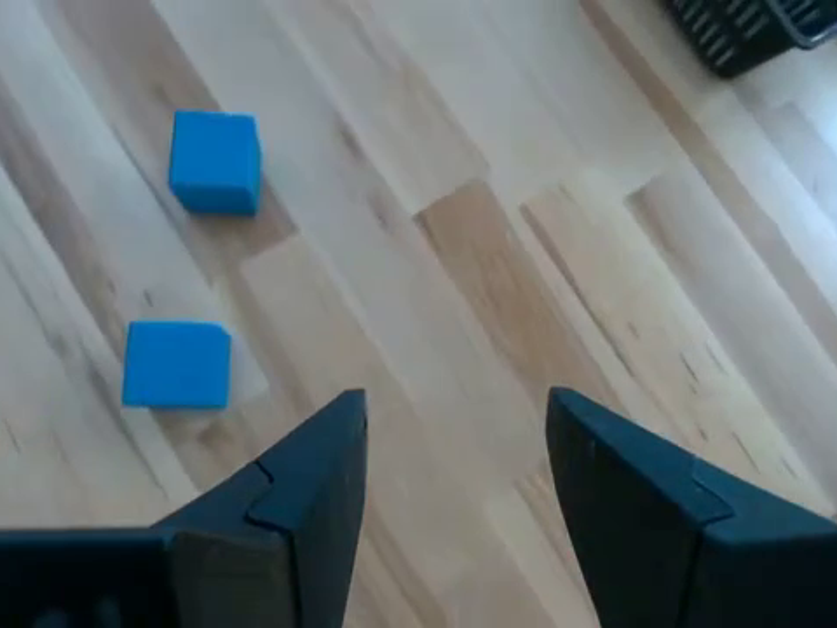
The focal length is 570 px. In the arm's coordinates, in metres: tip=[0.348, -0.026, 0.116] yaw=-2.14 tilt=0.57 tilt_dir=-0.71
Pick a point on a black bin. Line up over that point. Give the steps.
Black bin: at (741, 32)
Spot straight below the gripper: (408, 424)
Error right in the image: about 0.152 m
Error up in the image: about 0.177 m
Image right, in the arm's axes = (cos(yaw), sin(yaw)) = (cos(-2.14), sin(-2.14)) = (-0.539, -0.842)
Image up, in the arm's axes = (-sin(yaw), cos(yaw)) = (0.842, -0.539)
Move = error right * image right + error up * image up = 0.152 * (-0.539, -0.842) + 0.177 * (0.842, -0.539) = (0.067, -0.223) m
Goal = tip + move = (0.348, -0.026) + (0.067, -0.223) = (0.415, -0.249) m
Length of the move = sqrt(0.067^2 + (-0.223)^2) = 0.233 m
Lined up before the move (within 0.02 m)? 0.233 >= 0.02, so no
